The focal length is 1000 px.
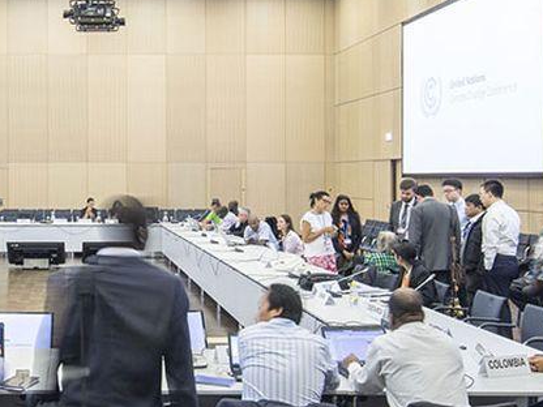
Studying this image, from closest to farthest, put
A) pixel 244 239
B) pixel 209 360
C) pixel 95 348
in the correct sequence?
pixel 95 348 → pixel 209 360 → pixel 244 239

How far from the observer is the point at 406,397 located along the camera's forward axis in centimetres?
406

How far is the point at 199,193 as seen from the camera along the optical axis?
69.2ft

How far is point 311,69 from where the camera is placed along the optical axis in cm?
2163

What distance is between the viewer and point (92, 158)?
20.7 metres

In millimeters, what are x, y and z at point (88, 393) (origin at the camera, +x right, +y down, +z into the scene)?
(-496, 519, 2681)

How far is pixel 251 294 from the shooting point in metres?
8.99

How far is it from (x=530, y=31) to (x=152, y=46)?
9670 millimetres

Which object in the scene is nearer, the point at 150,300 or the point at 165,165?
the point at 150,300

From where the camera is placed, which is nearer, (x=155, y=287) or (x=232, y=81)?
(x=155, y=287)

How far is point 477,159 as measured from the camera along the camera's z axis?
14.4 metres

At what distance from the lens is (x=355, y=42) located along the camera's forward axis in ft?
66.1

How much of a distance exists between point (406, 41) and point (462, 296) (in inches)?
327

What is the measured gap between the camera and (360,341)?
4.89m

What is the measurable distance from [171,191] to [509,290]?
12.3m

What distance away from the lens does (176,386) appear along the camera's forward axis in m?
2.79

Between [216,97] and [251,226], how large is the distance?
7.54 meters

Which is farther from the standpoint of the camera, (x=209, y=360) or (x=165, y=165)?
(x=165, y=165)

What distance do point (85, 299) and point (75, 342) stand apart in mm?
125

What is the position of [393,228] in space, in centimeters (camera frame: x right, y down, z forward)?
(178, 39, 1587)

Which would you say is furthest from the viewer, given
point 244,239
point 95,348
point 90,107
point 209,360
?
point 90,107

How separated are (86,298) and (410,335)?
1738 mm

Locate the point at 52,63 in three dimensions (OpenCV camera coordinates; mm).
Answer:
(-4559, -2963, 20594)
